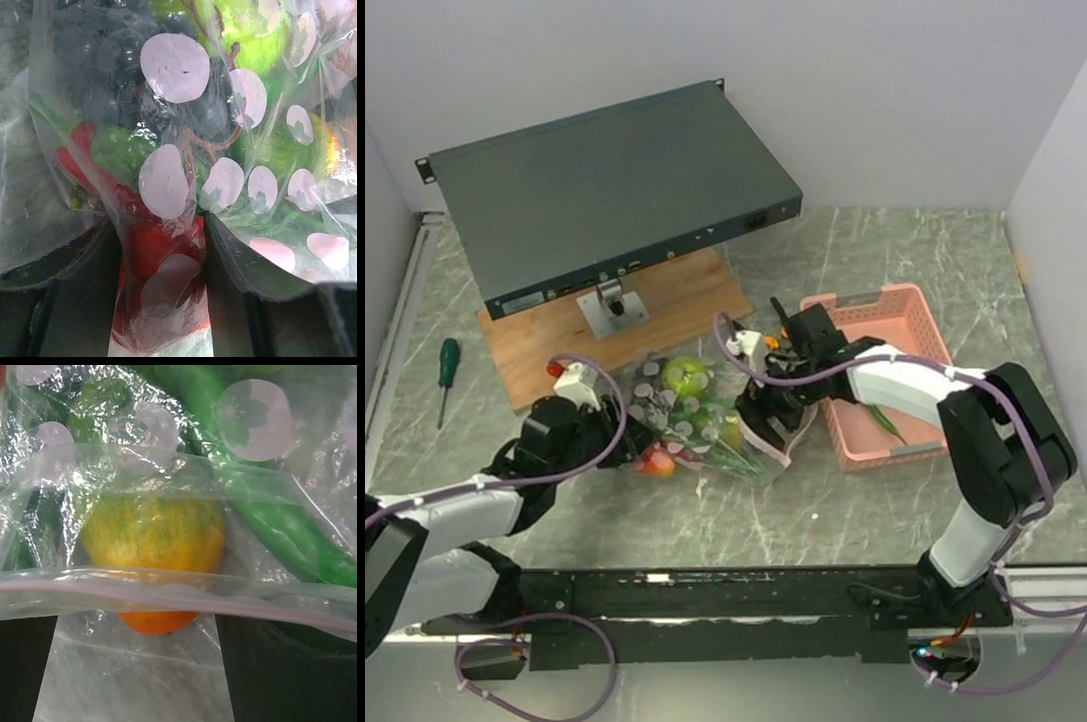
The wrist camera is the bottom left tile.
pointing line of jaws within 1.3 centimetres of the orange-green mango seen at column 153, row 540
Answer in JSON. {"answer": false}
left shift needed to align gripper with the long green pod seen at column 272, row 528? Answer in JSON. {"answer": false}
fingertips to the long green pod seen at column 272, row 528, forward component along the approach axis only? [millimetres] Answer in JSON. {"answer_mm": 19}
